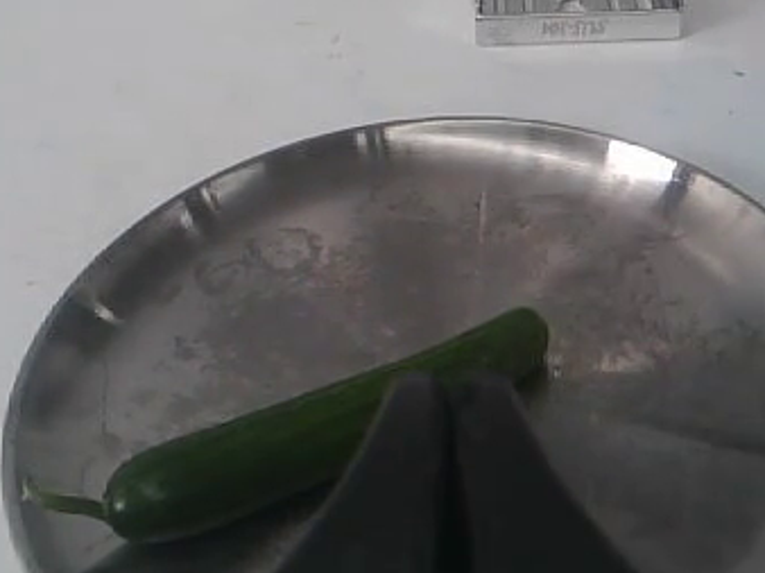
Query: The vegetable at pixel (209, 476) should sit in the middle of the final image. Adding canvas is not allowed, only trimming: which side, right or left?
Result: Right
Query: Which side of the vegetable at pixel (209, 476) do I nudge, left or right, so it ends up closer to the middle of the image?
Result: Left
